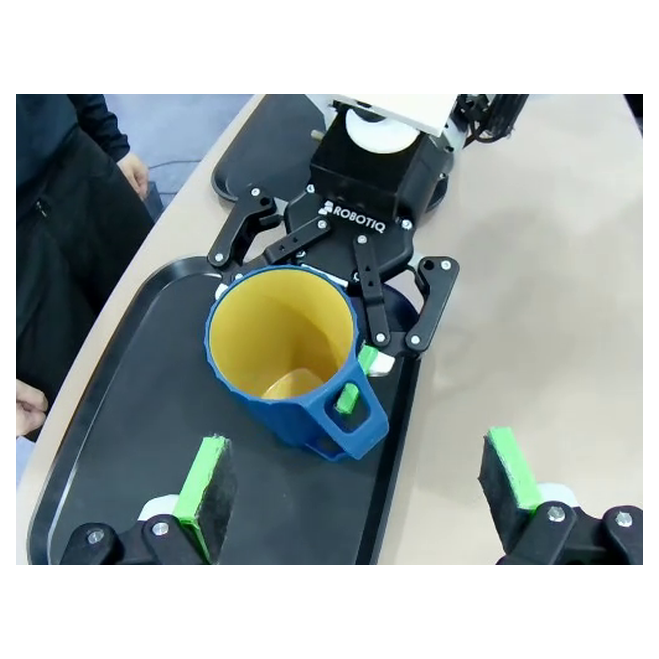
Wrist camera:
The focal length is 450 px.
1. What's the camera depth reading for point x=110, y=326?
40.3 cm
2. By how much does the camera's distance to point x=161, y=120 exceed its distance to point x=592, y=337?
196.9 cm
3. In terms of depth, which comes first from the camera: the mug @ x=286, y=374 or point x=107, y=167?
the mug @ x=286, y=374
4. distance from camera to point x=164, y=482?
31.5 cm
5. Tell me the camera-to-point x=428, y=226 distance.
43.7 cm
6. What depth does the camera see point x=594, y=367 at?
33.9 cm
